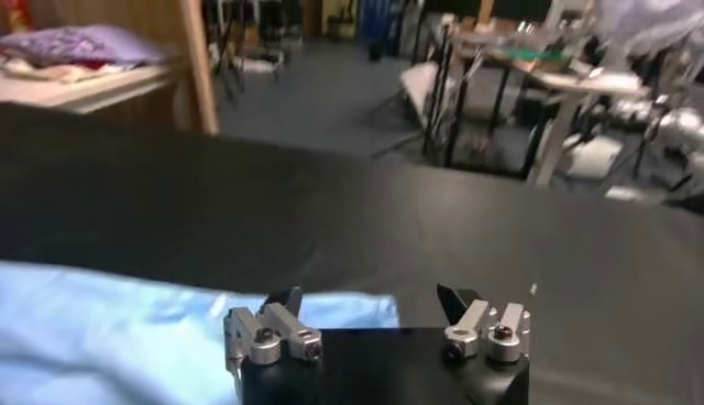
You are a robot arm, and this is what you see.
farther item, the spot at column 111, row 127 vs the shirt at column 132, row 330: the spot at column 111, row 127
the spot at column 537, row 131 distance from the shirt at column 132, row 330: 2.262 m
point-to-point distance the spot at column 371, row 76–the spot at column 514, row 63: 3.280 m
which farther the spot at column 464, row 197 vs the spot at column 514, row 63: the spot at column 514, row 63
